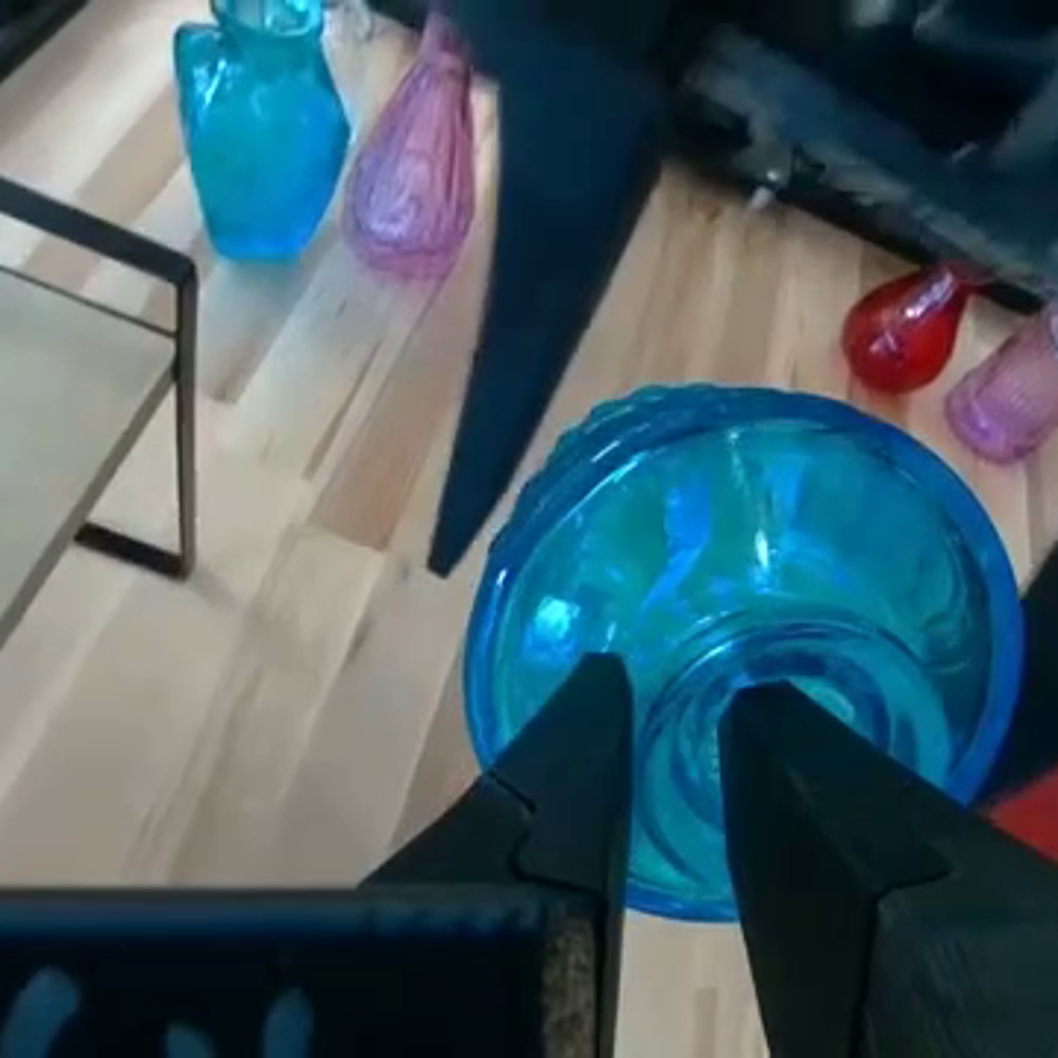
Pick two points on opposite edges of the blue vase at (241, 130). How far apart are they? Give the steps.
Actual size ~ 7.1 cm
Edges: (185, 138), (345, 116)
Size in pixels = sqrt((345 - 185)**2 + (138 - 116)**2) = 162 px
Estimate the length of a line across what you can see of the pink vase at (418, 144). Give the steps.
Actual size ~ 5.0 cm
Edges: (374, 129), (472, 162)
Size in pixels = sqrt((472 - 374)**2 + (162 - 129)**2) = 103 px
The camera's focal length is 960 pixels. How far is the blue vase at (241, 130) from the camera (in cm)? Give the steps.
Depth = focal length * actual size / size in pixels = 960 * 7.1 / 162 = 42.1 cm
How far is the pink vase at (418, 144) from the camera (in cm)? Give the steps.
Depth = focal length * actual size / size in pixels = 960 * 5.0 / 103 = 46.6 cm
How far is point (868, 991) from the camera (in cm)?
6.3
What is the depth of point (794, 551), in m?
0.111
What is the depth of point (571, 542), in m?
0.110
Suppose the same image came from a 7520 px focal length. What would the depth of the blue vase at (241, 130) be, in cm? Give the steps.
Depth = focal length * actual size / size in pixels = 7520 * 7.1 / 162 = 329.6 cm
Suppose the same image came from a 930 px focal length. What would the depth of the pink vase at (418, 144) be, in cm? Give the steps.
Depth = focal length * actual size / size in pixels = 930 * 5.0 / 103 = 45.1 cm
